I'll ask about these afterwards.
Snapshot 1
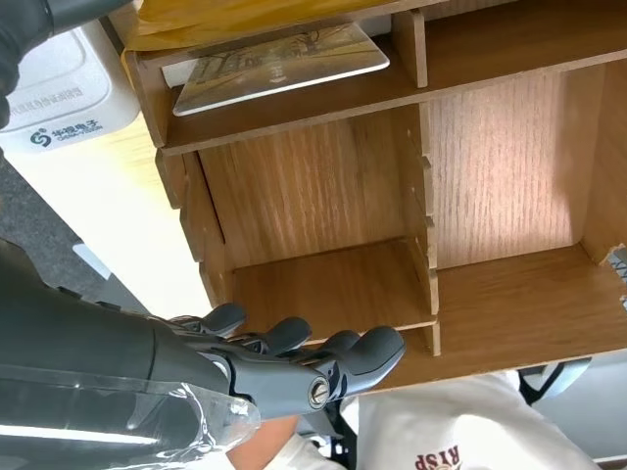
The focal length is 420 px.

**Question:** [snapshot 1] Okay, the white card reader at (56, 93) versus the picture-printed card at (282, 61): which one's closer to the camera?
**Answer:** the picture-printed card

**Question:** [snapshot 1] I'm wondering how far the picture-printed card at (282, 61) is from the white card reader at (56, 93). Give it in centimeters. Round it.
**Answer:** 13 centimeters

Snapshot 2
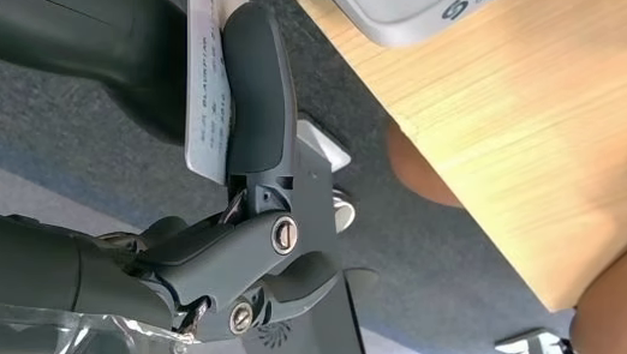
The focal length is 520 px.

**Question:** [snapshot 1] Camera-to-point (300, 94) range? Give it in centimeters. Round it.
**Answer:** 16 centimeters

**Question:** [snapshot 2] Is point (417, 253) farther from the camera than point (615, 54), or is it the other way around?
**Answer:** point (417, 253)

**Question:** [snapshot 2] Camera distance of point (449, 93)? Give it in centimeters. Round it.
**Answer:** 27 centimeters

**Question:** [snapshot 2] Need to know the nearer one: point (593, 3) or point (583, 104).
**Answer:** point (593, 3)

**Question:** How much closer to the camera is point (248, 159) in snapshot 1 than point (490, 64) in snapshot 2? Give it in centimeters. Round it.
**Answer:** 5 centimeters

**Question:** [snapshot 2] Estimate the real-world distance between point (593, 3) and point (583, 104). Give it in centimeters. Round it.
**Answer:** 7 centimeters

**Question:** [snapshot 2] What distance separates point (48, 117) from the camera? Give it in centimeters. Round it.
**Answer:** 118 centimeters

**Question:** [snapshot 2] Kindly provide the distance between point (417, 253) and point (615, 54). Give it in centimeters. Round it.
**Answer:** 198 centimeters

